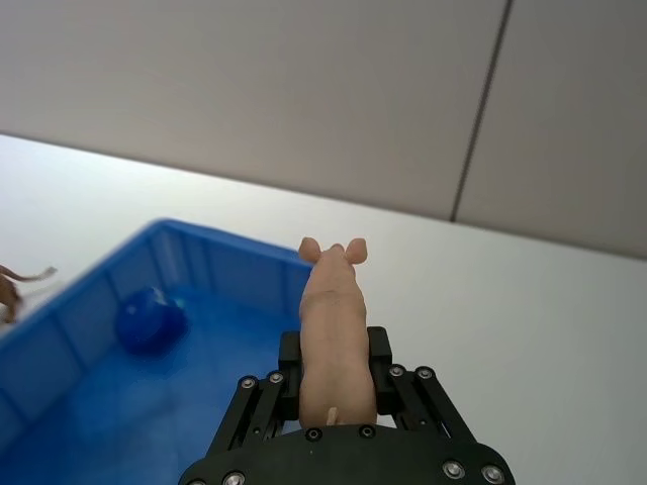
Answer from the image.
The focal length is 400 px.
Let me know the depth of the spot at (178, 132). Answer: 54.7 cm
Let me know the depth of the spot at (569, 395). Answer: 30.2 cm
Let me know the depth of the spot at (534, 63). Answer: 36.9 cm
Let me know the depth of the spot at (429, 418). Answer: 12.8 cm
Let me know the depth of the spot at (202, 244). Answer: 33.7 cm
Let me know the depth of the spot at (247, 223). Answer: 47.2 cm
